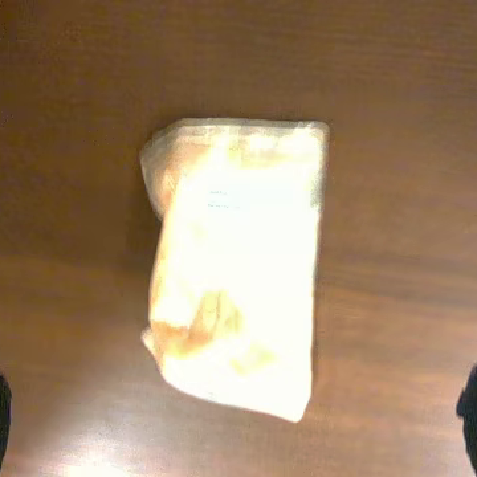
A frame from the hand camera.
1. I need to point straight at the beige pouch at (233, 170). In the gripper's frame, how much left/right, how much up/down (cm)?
Left by 1.4 cm; down by 2.3 cm.
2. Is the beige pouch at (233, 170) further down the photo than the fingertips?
No.
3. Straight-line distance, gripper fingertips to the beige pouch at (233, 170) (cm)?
Approximately 24.2 cm.
